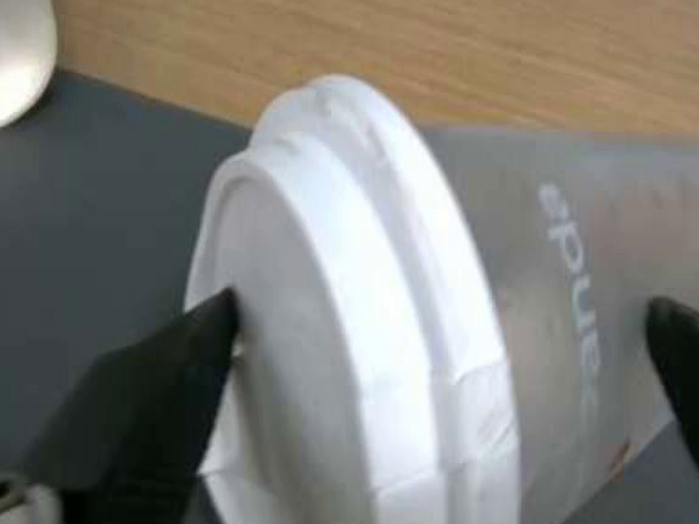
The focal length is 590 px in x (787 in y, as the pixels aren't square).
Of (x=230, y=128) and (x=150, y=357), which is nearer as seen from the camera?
(x=150, y=357)

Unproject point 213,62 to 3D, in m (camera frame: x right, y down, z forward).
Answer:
(-0.053, -0.058, 0.240)

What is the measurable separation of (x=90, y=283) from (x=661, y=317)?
0.15 m

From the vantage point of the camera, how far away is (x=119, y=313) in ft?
0.56

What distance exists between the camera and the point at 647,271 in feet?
0.44

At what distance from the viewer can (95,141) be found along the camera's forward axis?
0.21 metres

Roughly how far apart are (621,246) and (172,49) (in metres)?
0.18

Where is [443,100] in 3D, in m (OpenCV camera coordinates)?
(0.040, -0.050, 0.249)

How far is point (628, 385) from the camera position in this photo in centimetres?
12.8

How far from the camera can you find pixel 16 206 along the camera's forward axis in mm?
187

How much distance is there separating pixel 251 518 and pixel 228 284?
0.04 meters

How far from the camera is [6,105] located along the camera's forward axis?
20.1 centimetres

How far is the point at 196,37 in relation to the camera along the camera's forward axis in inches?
9.72

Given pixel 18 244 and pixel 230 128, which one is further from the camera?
pixel 230 128

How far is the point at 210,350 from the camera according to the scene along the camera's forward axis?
11.5cm

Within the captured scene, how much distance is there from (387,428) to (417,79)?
0.605 feet

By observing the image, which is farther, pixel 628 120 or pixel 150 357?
pixel 628 120
